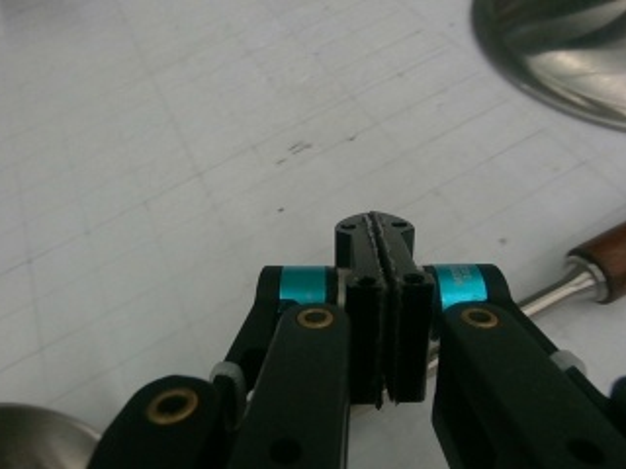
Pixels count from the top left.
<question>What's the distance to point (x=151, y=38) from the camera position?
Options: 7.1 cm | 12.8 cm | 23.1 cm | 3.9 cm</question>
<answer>23.1 cm</answer>
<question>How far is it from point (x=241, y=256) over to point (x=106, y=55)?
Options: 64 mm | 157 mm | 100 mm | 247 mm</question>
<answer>157 mm</answer>
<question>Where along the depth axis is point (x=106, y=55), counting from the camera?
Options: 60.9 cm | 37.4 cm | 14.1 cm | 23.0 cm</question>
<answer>23.0 cm</answer>
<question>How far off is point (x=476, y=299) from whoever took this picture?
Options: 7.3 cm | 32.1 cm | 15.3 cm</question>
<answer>7.3 cm</answer>
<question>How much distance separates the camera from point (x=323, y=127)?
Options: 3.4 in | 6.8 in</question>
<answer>6.8 in</answer>
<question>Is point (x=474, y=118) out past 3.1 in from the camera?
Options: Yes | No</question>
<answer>Yes</answer>
